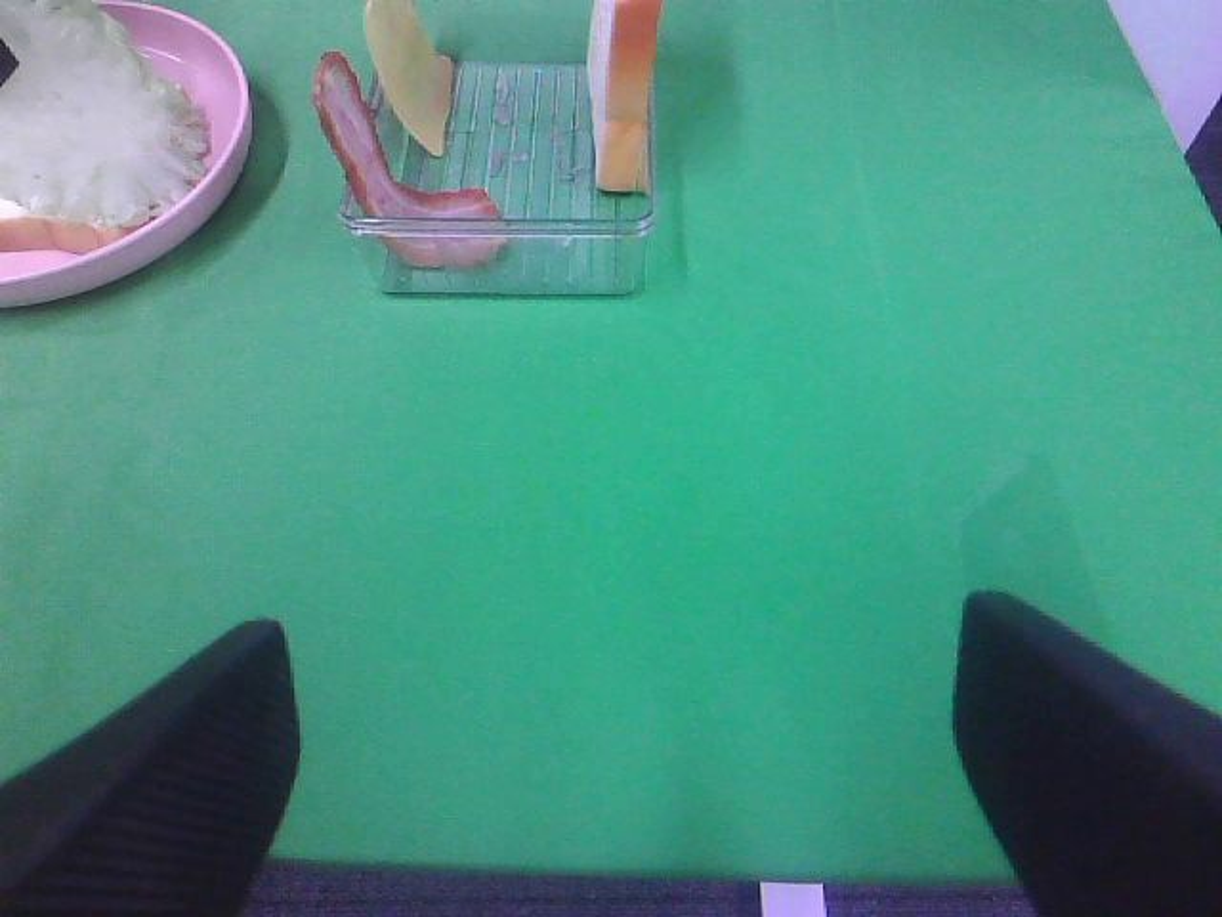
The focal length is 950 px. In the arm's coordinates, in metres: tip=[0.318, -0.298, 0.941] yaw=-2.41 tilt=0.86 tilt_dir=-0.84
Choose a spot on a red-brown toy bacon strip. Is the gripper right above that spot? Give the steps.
Red-brown toy bacon strip: pixel (346, 115)
Where the gripper would land: (595, 839)
Offset right in the picture ≈ -0.104 m
Offset up in the picture ≈ 0.276 m
Picture right, in the arm's axes = (cos(yaw), sin(yaw)) = (cos(-2.41), sin(-2.41)) = (-0.744, -0.668)
Picture up, in the arm's axes = (-sin(yaw), cos(yaw)) = (0.668, -0.744)
Move = offset right * picture right + offset up * picture up = -0.104 * (-0.744, -0.668) + 0.276 * (0.668, -0.744) = (0.262, -0.136) m
New position = tip + move = (0.318, -0.298) + (0.262, -0.136) = (0.580, -0.434) m
Distance to move = sqrt(0.262^2 + (-0.136)^2) = 0.295 m
Lined up (within 0.02 m)? 0.295 >= 0.02, so no
